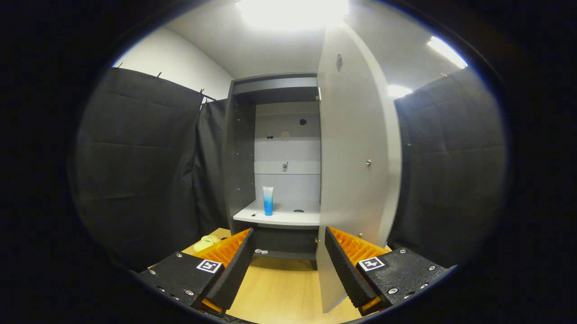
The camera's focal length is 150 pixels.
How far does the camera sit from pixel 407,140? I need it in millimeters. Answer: About 855 millimeters from the camera.
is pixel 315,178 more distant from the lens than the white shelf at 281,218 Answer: yes
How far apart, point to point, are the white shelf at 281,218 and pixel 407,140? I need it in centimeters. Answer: Best guess: 108.1 centimeters.
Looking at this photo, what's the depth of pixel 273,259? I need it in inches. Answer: Roughly 22.6 inches.
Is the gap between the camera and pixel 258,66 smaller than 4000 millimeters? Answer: yes
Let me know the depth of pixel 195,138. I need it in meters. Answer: Depth: 1.158 meters.
